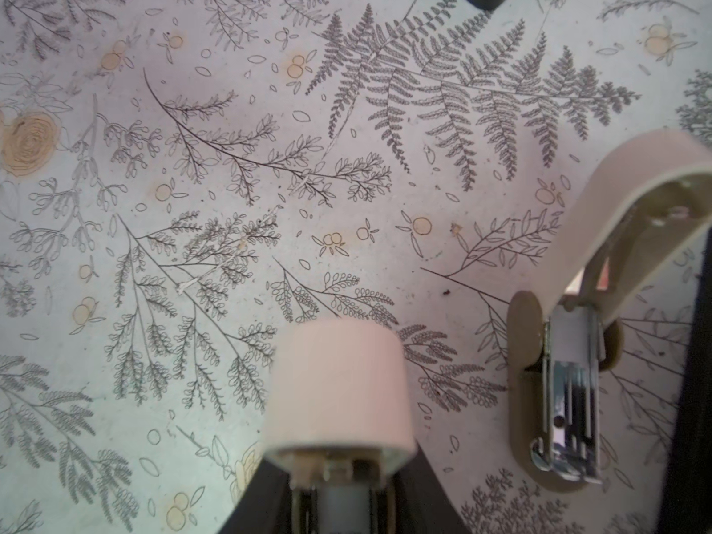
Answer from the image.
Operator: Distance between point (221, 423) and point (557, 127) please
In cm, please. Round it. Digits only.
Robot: 20
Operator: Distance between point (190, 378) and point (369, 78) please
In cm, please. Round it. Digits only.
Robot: 16
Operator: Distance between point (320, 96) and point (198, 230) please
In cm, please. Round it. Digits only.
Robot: 9
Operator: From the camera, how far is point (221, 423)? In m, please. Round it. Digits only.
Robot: 0.13
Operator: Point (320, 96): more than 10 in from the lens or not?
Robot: no
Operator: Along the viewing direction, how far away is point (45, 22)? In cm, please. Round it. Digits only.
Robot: 18
